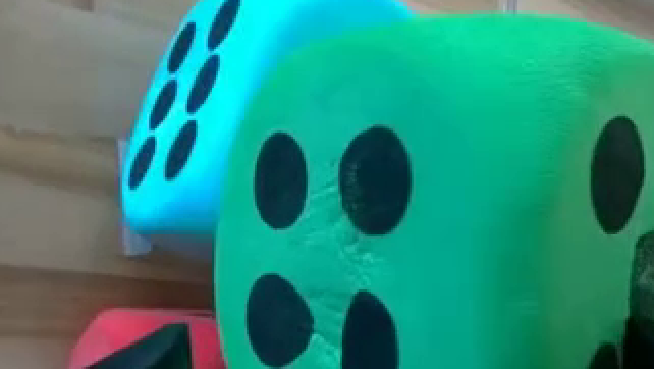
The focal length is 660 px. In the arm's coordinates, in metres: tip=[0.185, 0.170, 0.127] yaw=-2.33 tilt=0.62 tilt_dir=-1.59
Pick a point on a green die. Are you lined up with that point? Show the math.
Green die: pixel (475, 276)
Spot straight below the gripper: (409, 347)
Offset right in the image ≈ -0.003 m
Offset up in the image ≈ 0.012 m
Image right, in the arm's axes = (cos(yaw), sin(yaw)) = (cos(-2.33), sin(-2.33)) = (-0.688, -0.725)
Image up, in the arm's axes = (-sin(yaw), cos(yaw)) = (0.725, -0.688)
Move = offset right · image right + offset up · image up = -0.003 · (-0.688, -0.725) + 0.012 · (0.725, -0.688) = (0.011, -0.006) m
Goal = tip + move = (0.185, 0.170) + (0.011, -0.006) = (0.196, 0.164) m
Length of the move = √(0.011² + (-0.006)²) = 0.013 m
Lined up (within 0.02 m)? 0.013 < 0.02, so yes
